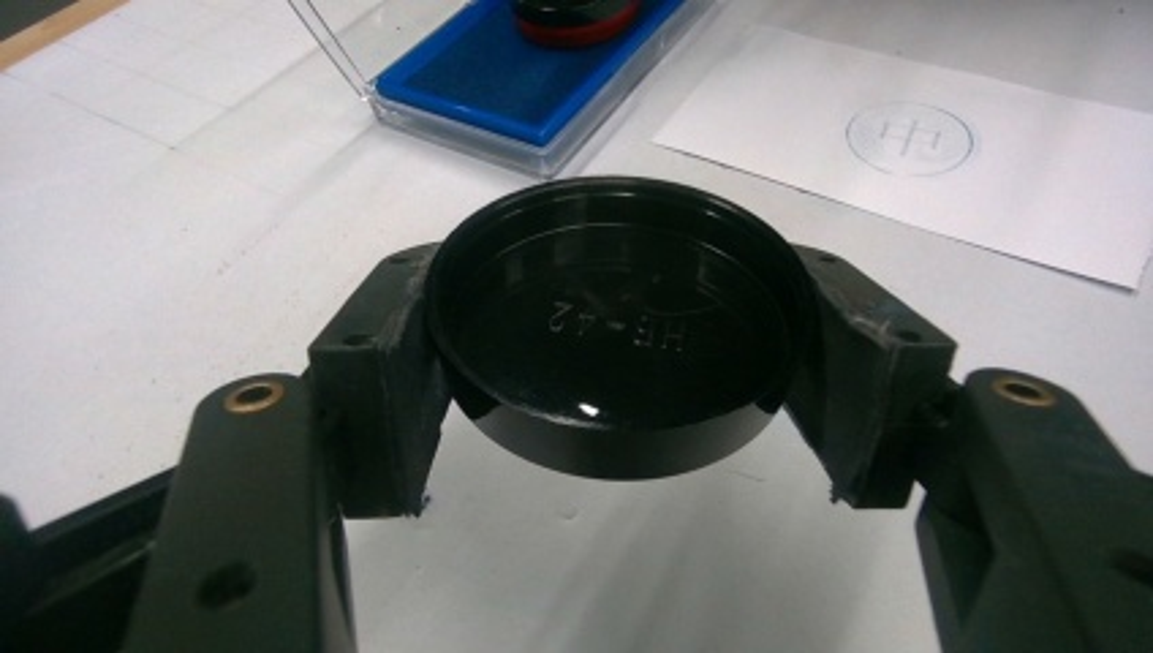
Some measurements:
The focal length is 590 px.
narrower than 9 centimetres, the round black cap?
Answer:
Yes
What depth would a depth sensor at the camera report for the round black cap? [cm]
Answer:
10.2 centimetres
